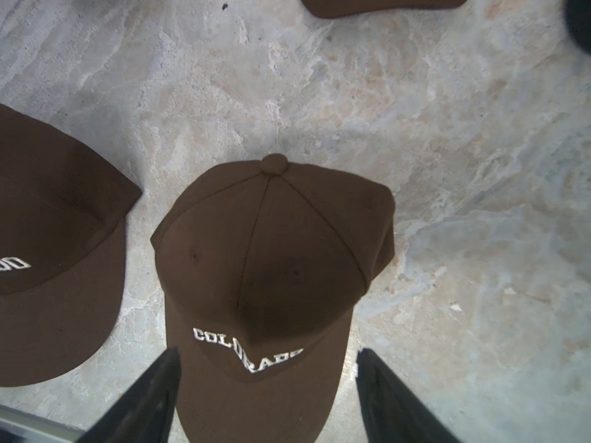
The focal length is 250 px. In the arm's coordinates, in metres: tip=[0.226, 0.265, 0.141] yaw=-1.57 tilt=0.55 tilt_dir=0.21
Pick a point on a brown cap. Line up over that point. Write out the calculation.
Brown cap: at (33, 202)
Spot straight below the gripper: (282, 331)
Gap right in the picture ≈ -0.178 m
Gap up in the picture ≈ 0.068 m
Picture right, in the arm's axes = (cos(yaw), sin(yaw)) = (cos(-1.57), sin(-1.57)) = (0.001, -1.000)
Picture up, in the arm's axes = (-sin(yaw), cos(yaw)) = (1.000, 0.001)
Move = gap right × picture right + gap up × picture up = -0.178 × (0.001, -1.000) + 0.068 × (1.000, 0.001) = (0.068, 0.178) m
Goal = tip + move = (0.226, 0.265) + (0.068, 0.178) = (0.294, 0.443) m
Distance to move = √(0.068² + 0.178²) = 0.191 m
Lined up before moving (within 0.02 m)? 0.191 ≥ 0.02, so no
